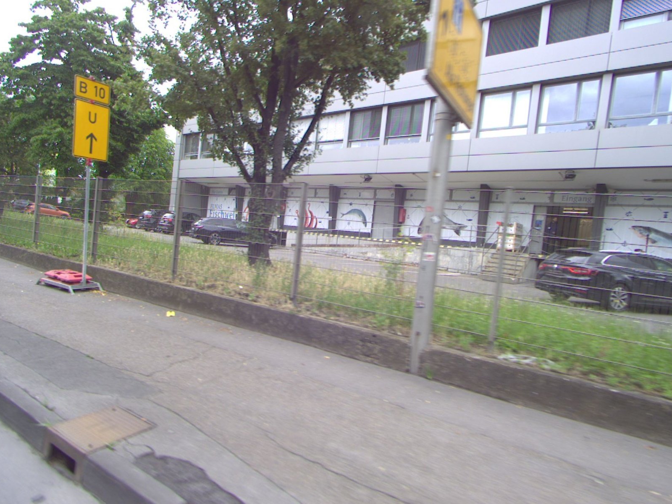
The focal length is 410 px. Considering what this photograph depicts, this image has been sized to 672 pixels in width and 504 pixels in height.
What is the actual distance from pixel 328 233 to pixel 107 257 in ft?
65.0

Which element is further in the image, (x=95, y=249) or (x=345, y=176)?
(x=345, y=176)

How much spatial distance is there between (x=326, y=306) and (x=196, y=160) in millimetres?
30486

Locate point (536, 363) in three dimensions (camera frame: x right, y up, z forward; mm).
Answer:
(1908, -1019, 3967)

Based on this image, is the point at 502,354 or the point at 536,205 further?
the point at 536,205

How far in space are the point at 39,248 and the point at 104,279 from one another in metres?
2.89

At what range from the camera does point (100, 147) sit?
7076mm

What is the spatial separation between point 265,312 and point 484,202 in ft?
58.4

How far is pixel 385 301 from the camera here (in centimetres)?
511

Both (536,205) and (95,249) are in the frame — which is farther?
(536,205)

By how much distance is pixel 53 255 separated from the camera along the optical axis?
8.83 meters

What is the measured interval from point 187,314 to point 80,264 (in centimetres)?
320

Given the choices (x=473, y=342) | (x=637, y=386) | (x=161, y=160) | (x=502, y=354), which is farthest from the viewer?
(x=161, y=160)

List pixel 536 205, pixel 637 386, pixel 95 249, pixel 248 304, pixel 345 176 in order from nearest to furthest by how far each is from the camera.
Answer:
pixel 637 386, pixel 248 304, pixel 95 249, pixel 536 205, pixel 345 176

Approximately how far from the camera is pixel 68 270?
7447mm

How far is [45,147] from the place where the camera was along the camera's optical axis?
1238 centimetres

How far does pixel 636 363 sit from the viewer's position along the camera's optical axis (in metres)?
3.86

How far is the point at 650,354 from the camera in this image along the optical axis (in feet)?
13.6

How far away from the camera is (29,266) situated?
9.02m

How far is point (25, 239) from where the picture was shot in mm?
9963

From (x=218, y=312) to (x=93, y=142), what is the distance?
3744 mm

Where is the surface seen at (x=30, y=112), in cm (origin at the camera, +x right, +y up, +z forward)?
(-960, 421, 1287)

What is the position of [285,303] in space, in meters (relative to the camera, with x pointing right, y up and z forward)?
(-0.69, -0.68, 5.62)
